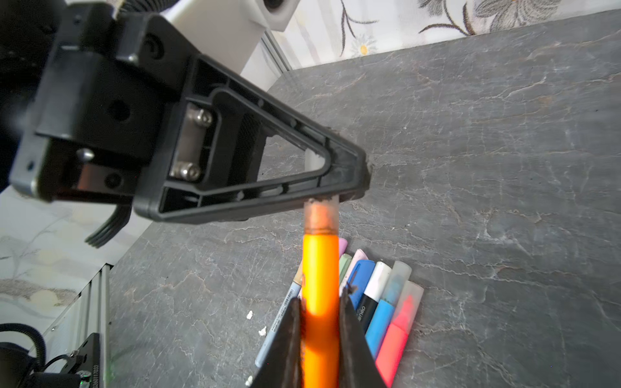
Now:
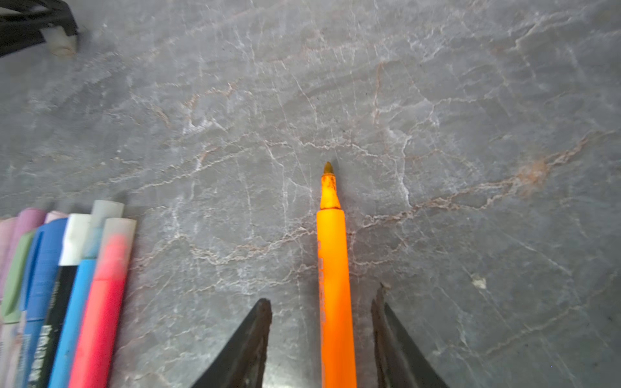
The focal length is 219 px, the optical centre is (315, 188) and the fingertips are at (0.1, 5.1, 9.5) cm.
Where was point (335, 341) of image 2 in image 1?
out of view
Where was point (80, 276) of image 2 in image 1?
[380, 312]
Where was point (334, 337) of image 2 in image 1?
out of view
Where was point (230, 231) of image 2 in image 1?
[534, 362]
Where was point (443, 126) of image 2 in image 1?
out of view
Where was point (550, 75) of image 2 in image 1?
out of view
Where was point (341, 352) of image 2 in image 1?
out of view
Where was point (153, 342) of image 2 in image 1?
out of view
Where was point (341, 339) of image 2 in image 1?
out of view
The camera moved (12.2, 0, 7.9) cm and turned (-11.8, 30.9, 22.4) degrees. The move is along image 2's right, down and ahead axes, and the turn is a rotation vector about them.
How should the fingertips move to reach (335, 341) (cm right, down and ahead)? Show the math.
Match in image 1: out of view, so can't triangulate
Depth ≈ 9.8 cm
Right of the camera ≈ 0.9 cm
Down from the camera ≈ 6.4 cm
From the fingertips = (right, down, depth) − fingertips = (0.9, 6.4, 9.8) − (0.1, 5.1, 9.5) = (0.8, 1.3, 0.3) cm
If I closed now, would that point be between the fingertips? maybe
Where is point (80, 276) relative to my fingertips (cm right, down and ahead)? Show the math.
Match in image 1: (380, 312)
Lens distortion: small
Without the rotation = (380, 312) rotated by (11.8, -30.9, -22.4) degrees = (290, 246)
Disparity in x = 290 − 80 = 210 px
Pixels from centre = 290 − 315 = -25 px
Depth = (focal length × move right − pixels from centre × move ahead) / disparity = (219 × 12.2 − (-25) × 7.9) / 210 = (2671.8 − (-197.5)) / 210 = 2869.3 / 210 = 13.7 cm
Right of the camera ≈ -14.7 cm
Down from the camera ≈ 5.1 cm
From the fingertips = (right, down, depth) − fingertips = (-14.7, 5.1, 13.7) − (0.1, 5.1, 9.5) = (-14.8, 0.0, 4.2) cm
If I closed now, would that point be between the fingertips? no
